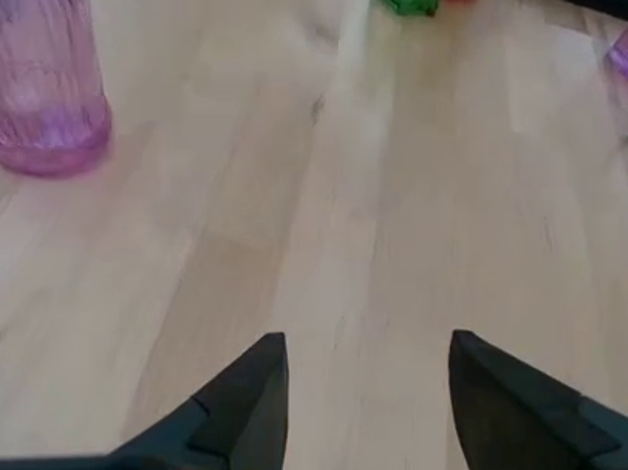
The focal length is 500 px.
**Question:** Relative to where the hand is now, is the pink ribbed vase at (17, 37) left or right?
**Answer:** left

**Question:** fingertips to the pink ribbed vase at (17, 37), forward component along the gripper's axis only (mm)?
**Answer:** 132 millimeters

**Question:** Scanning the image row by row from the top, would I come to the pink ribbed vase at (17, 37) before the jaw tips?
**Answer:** yes

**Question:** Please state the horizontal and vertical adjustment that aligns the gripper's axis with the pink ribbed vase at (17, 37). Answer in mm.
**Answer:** left by 134 millimeters, then up by 75 millimeters

